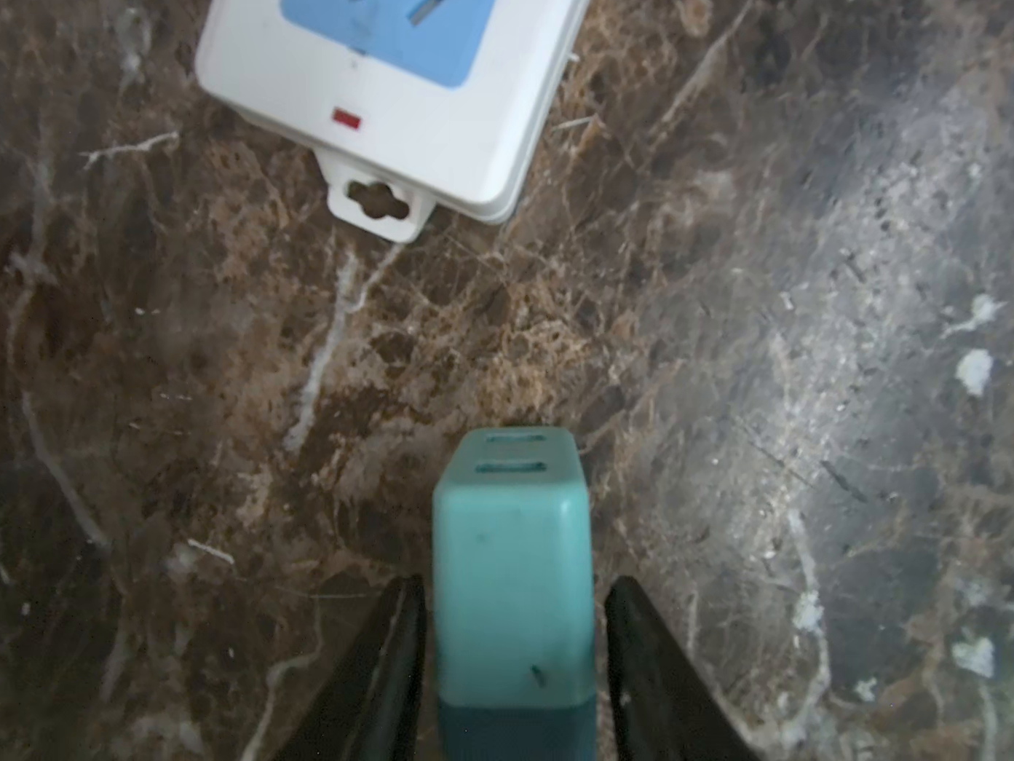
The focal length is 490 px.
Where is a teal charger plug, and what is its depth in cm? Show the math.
Pixel: (512, 510)
Endpoints: (434, 596), (593, 593)
Size in pixels = sqrt((593 - 434)**2 + (596 - 593)**2) = 159 px
True size ~ 2.5 cm
Distance = focal length * true size / size in pixels = 490 * 2.5 / 159 = 7.7 cm
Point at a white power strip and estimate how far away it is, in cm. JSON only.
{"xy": [399, 4], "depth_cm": 8.1}
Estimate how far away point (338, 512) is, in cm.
12.0
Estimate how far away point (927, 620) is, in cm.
11.4
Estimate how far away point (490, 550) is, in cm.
7.7
